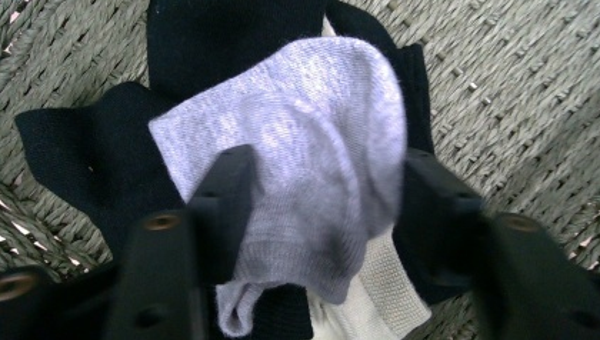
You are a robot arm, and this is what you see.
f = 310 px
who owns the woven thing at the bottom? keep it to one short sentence i can't tell who owns it from a photo.
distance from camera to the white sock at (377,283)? About 12.8 cm.
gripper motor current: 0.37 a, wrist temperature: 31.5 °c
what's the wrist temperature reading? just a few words it's 31.5 °c
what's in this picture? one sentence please a dark gripper is over a small pile of black, cream and pale grey-purple socks on a woven surface.
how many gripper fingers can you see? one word two
